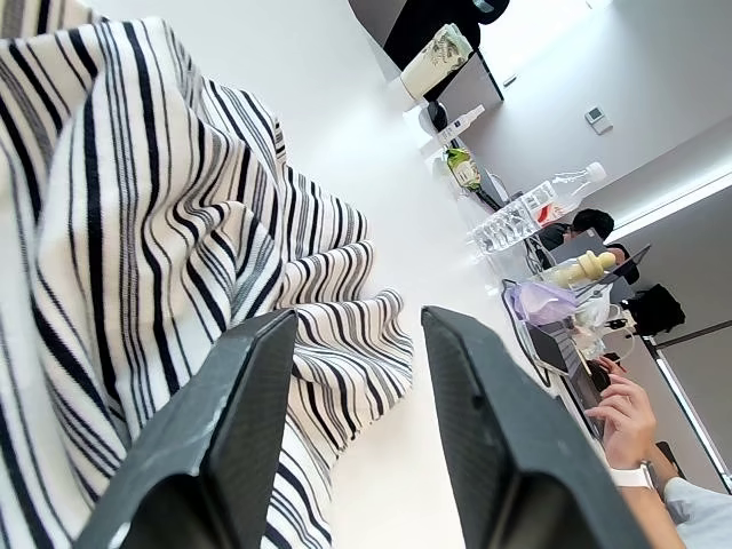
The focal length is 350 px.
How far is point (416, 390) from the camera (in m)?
0.258
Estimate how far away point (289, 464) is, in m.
0.147
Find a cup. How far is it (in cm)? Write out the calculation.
Pixel: (434, 57)
Opposite edges: (423, 49), (446, 76)
Apparent size = sqrt((446 - 423)^2 + (76 - 49)^2) = 35 px
Actual size: about 7.6 cm
Distance = focal length * actual size / apparent size = 350 * 7.6 / 35 = 76.0 cm
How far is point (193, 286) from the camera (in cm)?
14.8
